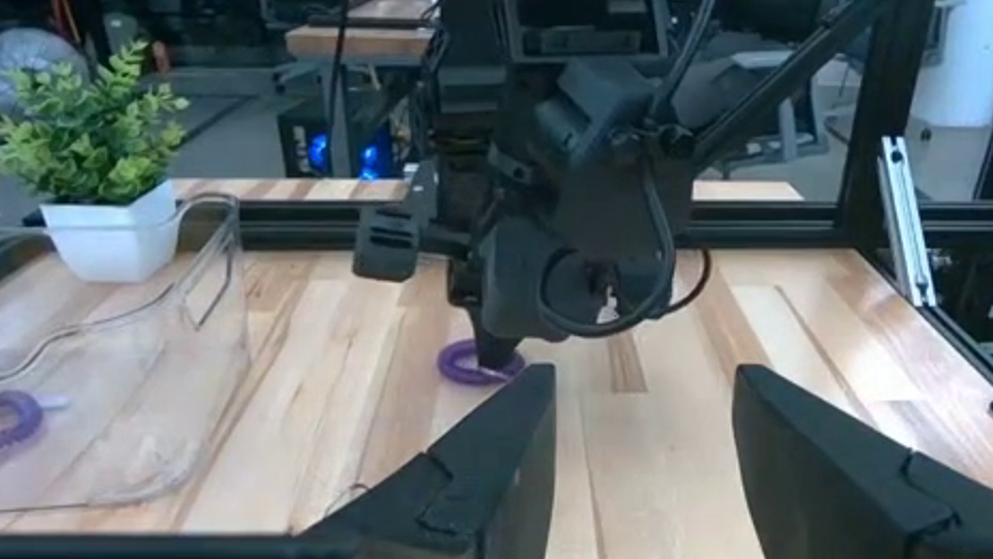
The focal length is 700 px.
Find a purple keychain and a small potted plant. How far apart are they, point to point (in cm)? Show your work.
Purple keychain: pixel (461, 369), depth ≈ 45.4 cm
Small potted plant: pixel (95, 140), depth ≈ 49.1 cm
Offset in the image plane ≈ 31.3 cm
Depth offset = 49.1 − 45.4 = 3.7 cm
Total distance = √(offset in the image plane² + depth offset²) = √(31.3² + 3.7²) = 31.5 cm
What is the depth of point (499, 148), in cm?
30.4
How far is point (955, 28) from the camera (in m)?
3.38
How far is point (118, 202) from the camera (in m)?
0.51
